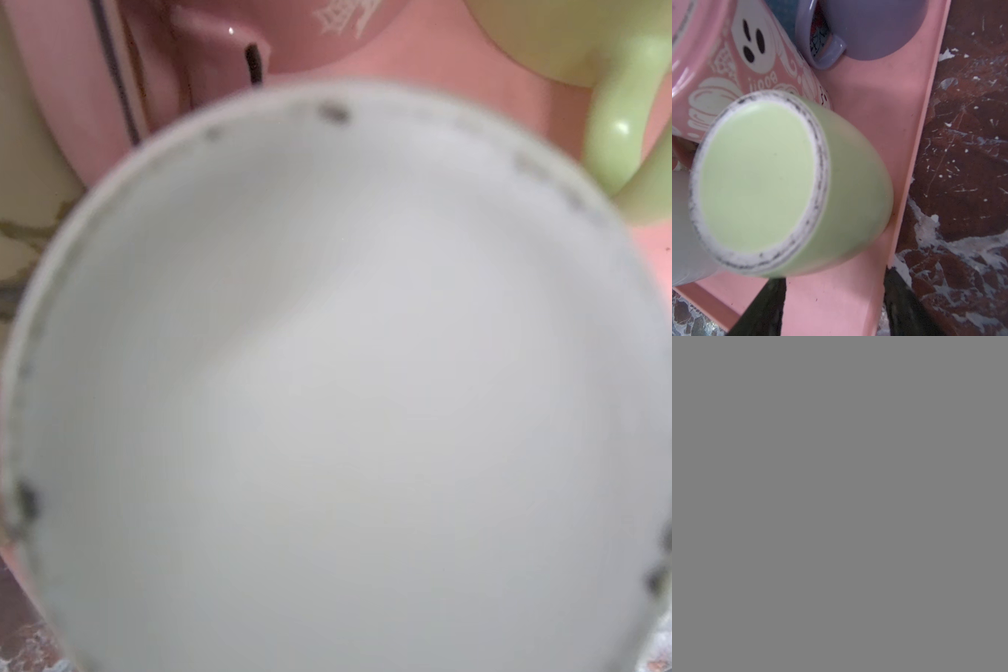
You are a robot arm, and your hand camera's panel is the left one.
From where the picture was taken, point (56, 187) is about 91 millimeters away.
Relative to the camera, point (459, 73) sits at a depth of 129 millimeters.
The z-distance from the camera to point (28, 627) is 160 millimeters.
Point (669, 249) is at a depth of 130 millimeters.
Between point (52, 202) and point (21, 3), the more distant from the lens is point (52, 202).
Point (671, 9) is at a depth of 85 millimeters.
